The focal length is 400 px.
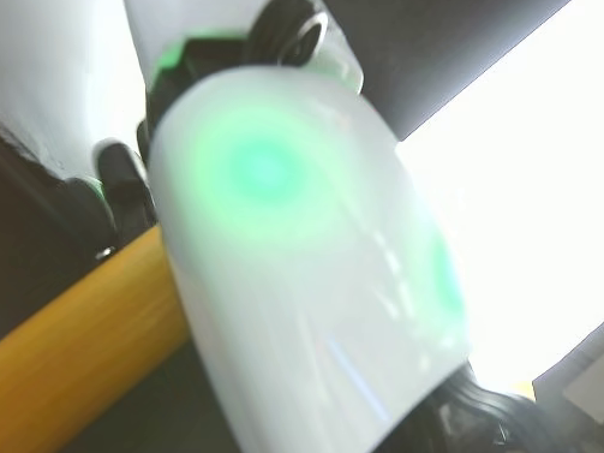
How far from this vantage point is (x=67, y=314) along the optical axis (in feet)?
0.320

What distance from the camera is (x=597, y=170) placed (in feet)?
1.578

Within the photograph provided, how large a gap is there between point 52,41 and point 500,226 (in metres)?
0.448

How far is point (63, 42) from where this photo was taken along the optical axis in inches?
9.52

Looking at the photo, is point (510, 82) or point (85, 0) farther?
point (510, 82)

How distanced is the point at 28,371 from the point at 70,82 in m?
0.209

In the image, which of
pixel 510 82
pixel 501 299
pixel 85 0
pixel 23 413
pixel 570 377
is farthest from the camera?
pixel 570 377

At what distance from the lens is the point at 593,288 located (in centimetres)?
59.3

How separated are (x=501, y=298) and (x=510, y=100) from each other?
26.5 cm

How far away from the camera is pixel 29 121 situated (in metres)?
0.251

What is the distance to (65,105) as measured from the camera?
0.252 meters

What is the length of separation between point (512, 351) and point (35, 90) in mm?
644

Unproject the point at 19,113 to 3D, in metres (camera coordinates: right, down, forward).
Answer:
(-0.164, -0.065, 0.249)

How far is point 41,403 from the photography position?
90 millimetres

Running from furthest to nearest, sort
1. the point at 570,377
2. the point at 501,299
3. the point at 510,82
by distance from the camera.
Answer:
the point at 570,377
the point at 501,299
the point at 510,82

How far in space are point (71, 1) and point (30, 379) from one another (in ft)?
0.723

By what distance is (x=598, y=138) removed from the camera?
45.8 centimetres

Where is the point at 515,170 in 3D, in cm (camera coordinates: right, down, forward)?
(23.8, -6.3, 43.5)

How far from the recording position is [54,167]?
0.261 m

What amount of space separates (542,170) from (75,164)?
46.1 centimetres

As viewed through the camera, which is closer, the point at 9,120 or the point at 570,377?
the point at 9,120

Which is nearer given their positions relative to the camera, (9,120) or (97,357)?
(97,357)

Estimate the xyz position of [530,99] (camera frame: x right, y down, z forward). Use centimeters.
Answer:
(23.0, -12.9, 39.9)
